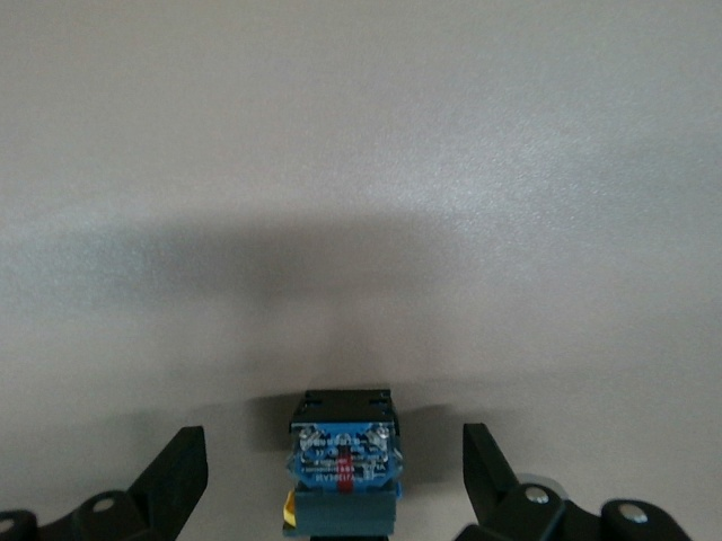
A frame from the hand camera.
Lateral shift needed to align the end effector with the button at (341,467)?
-> 4 mm right.
